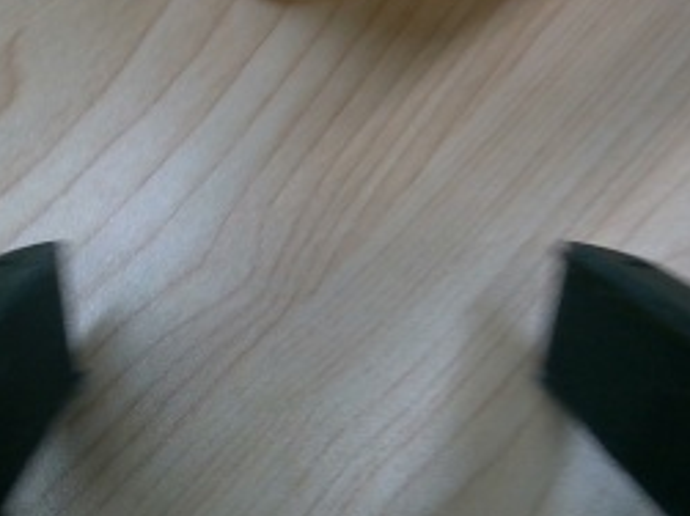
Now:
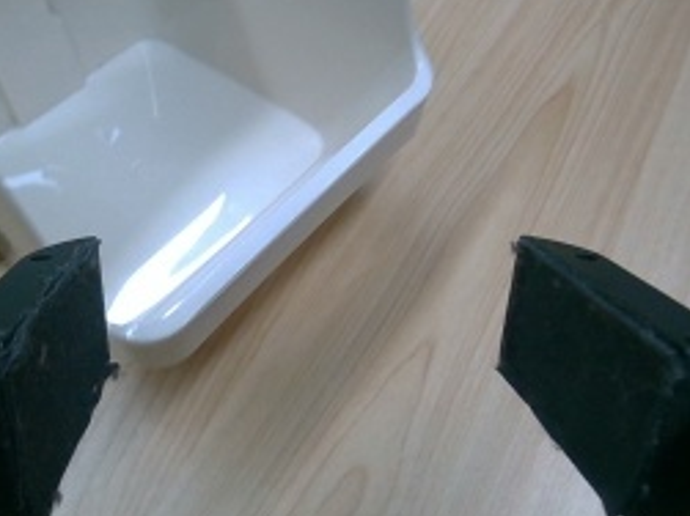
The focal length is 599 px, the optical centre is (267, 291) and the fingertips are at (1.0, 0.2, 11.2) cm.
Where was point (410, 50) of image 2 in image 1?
out of view
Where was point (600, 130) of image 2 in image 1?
out of view
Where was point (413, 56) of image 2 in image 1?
out of view
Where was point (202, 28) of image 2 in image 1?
out of view
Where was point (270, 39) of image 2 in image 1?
out of view
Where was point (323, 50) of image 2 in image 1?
out of view
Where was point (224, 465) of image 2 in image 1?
[467, 206]
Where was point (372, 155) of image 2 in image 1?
out of view
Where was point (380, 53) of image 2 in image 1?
out of view
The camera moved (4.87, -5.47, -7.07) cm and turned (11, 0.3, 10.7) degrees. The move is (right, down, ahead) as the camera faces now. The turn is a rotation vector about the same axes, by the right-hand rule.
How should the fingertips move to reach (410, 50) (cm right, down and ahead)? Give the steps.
Same point in image 1: out of view, so can't triangulate
Depth ≈ 18.9 cm
Right of the camera = (x - centre x) · depth / focal length = (410 - 267) · 18.9 / 599 = 4.5 cm
Down from the camera = (y - centre y) · depth / focal length = (50 - 291) · 18.9 / 599 = -7.6 cm
From the fingertips = (right, down, depth) - fingertips = (4.5, -7.6, 18.9) - (1.0, 0.2, 11.2) = (3.5, -7.8, 7.7) cm
Between the fingers? no
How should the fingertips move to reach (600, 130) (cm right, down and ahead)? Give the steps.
Same point in image 1: out of view, so can't triangulate
Depth ≈ 24.7 cm
Right of the camera ≈ 13.9 cm
Down from the camera ≈ -6.7 cm
From the fingertips = (right, down, depth) - fingertips = (13.9, -6.7, 24.7) - (1.0, 0.2, 11.2) = (12.9, -6.9, 13.5) cm
Between the fingers? no
